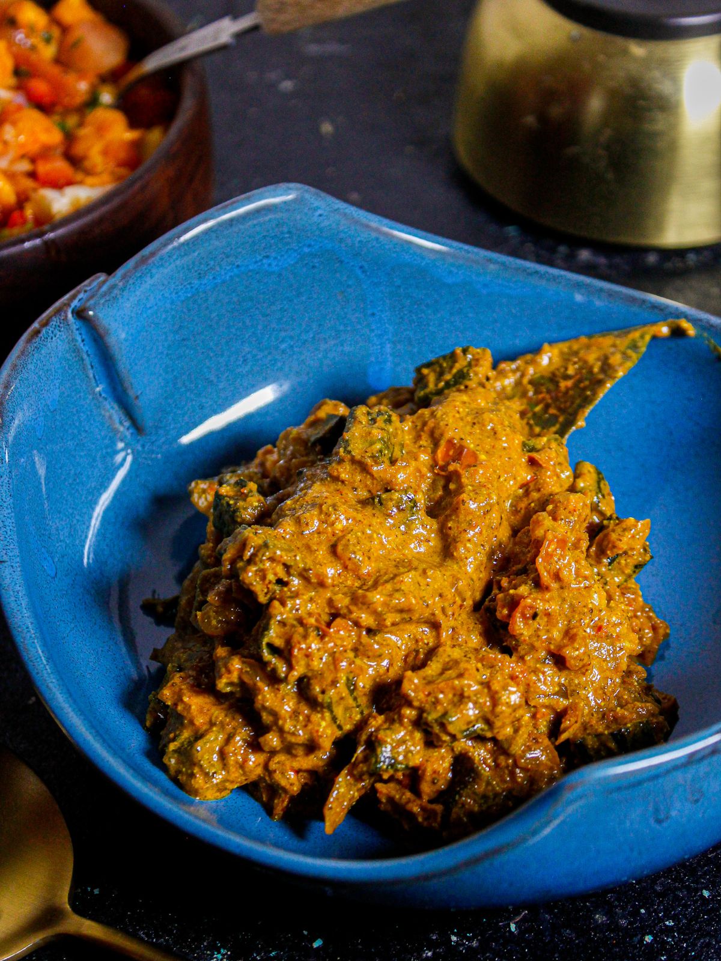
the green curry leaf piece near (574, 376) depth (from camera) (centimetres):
34.7
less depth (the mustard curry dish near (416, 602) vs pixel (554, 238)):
mustard curry dish near (416, 602)
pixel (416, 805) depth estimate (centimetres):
28.7
